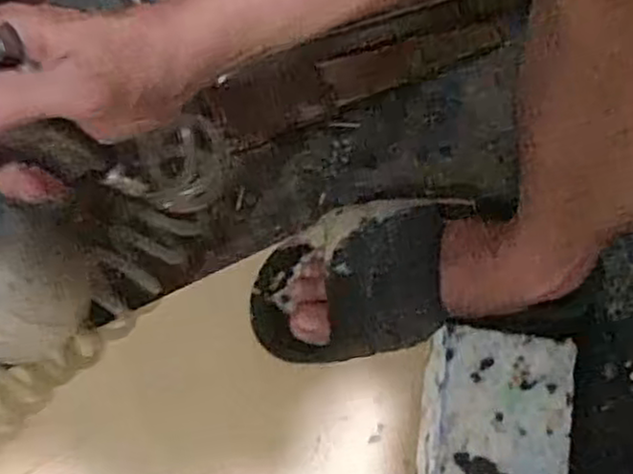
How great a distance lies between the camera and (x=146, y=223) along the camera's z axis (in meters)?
0.511

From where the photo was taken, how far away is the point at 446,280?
0.499 m

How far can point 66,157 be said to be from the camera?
0.391 meters

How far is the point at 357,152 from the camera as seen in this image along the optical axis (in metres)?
0.644

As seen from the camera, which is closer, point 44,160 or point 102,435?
point 44,160

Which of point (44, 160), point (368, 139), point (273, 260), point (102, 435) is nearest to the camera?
point (44, 160)

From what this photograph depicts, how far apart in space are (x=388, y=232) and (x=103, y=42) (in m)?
0.259

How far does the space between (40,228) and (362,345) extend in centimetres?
25.3

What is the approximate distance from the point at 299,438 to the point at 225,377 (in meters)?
0.074

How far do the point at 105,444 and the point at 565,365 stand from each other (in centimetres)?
33.4

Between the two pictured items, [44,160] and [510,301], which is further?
[510,301]

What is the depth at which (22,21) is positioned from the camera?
1.078ft

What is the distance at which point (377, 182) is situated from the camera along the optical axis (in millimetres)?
636

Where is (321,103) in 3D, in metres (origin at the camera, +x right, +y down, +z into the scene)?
(0.002, -0.111, 0.645)

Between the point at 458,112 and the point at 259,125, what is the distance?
175mm

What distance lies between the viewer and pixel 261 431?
51.5 centimetres

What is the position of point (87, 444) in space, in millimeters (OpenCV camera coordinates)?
(-168, 152, 487)

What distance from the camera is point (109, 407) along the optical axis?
0.502 metres

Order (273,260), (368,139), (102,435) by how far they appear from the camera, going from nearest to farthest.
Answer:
(102,435), (273,260), (368,139)

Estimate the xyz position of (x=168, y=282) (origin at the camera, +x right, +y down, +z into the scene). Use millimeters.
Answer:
(-117, 37, 548)

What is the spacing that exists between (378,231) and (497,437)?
0.168 m

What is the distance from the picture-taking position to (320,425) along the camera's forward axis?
0.520 meters

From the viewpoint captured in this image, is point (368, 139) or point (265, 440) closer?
point (265, 440)
